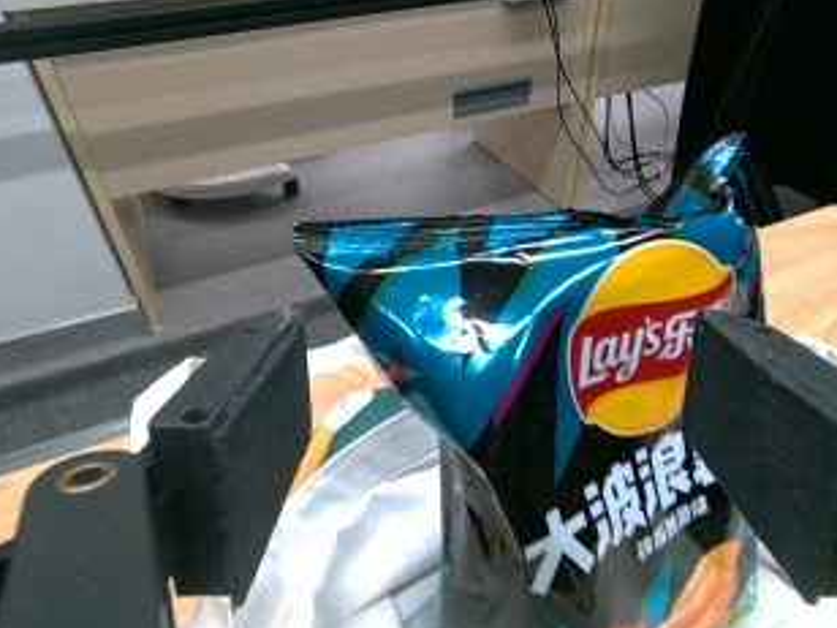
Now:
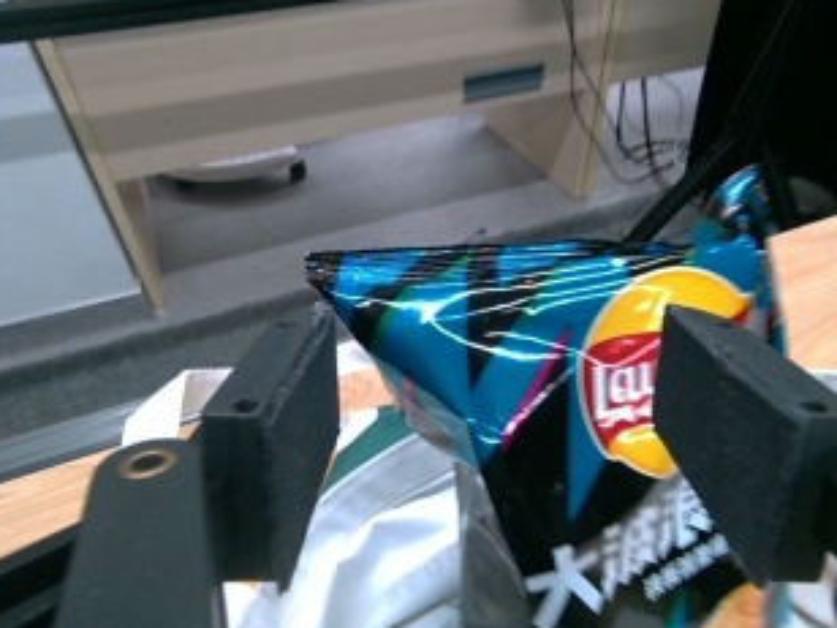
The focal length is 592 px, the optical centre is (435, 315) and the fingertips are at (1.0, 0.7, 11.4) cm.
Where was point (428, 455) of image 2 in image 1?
[421, 430]
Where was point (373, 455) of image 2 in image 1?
[370, 428]
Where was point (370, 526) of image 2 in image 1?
[368, 497]
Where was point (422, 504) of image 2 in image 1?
[417, 477]
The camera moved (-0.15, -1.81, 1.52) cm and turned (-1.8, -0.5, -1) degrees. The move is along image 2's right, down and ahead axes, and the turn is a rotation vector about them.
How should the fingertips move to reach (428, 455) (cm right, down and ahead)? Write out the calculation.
Match in image 1: (421, 430)
Lens distortion: small
Corrected for the turn = (421, 430) rotated by (1.8, 0.5, 1) degrees = (424, 411)
Disparity in y = 411 − 455 = -44 px
Pixels from centre = 411 − 315 = 96 px
Depth = (focal length × move down − pixels from centre × move ahead) ÷ disparity = (592 × (-1.81) − 96 × 1.52) ÷ (-44) = (-1071.52 − 145.92) ÷ (-44) = -1217.44 ÷ (-44) = 27.7 cm
Right of the camera = (x − centre x) × depth ÷ focal length = (428 − 435) × 27.7 ÷ 592 = -0.3 cm
Down from the camera = (y − centre y) × depth ÷ focal length = (455 − 315) × 27.7 ÷ 592 = 6.6 cm
From the fingertips = (right, down, depth) − fingertips = (-0.3, 6.6, 27.7) − (1.0, 0.7, 11.4) = (-1.3, 5.9, 16.3) cm
Between the fingers? no
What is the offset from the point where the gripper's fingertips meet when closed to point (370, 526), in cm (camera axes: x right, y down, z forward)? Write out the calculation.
Match in image 1: (368, 497)
Lens distortion: small
Corrected for the turn = (368, 497) rotated by (1.8, 0.5, 1) degrees = (371, 476)
Disparity in y = 476 − 526 = -50 px
Pixels from centre = 476 − 315 = 161 px
Depth = (focal length × move down − pixels from centre × move ahead) ÷ disparity = (592 × (-1.81) − 161 × 1.52) ÷ (-50) = (-1071.52 − 244.72) ÷ (-50) = -1316.24 ÷ (-50) = 26.3 cm
Right of the camera = (x − centre x) × depth ÷ focal length = (370 − 435) × 26.3 ÷ 592 = -2.9 cm
Down from the camera = (y − centre y) × depth ÷ focal length = (526 − 315) × 26.3 ÷ 592 = 9.4 cm
From the fingertips = (right, down, depth) − fingertips = (-2.9, 9.4, 26.3) − (1.0, 0.7, 11.4) = (-3.9, 8.7, 14.9) cm
Between the fingers? no
